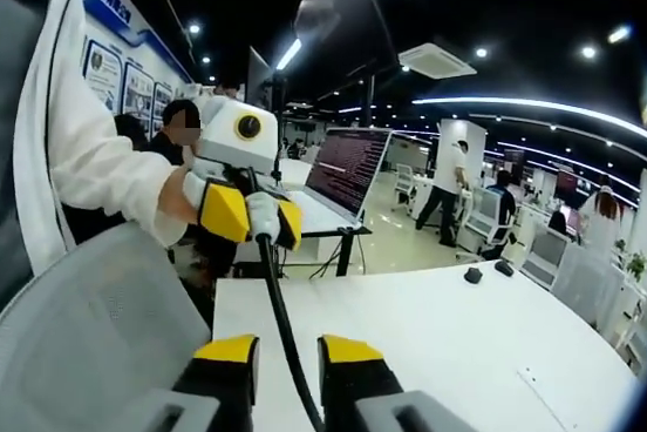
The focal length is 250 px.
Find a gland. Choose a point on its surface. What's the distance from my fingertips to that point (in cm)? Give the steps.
Where the fingertips would meet: at (299, 341), depth ~ 12.5 cm
Gland: at (263, 215), depth ~ 13.0 cm
Forward = object depth - fingertip depth = 13.0 - 12.5 = 0.5 cm
Right of the fingertips ~ -2.0 cm
Down from the fingertips ~ -6.8 cm
Straight-line distance = sqrt(forward**2 + right**2 + down**2) = sqrt(0.5**2 + (-2.0)**2 + (-6.8)**2) = 7.1 cm
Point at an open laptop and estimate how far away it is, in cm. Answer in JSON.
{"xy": [345, 174], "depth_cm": 65.1}
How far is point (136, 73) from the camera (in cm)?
185.3
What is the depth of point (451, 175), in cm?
286.0
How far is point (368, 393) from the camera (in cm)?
6.1
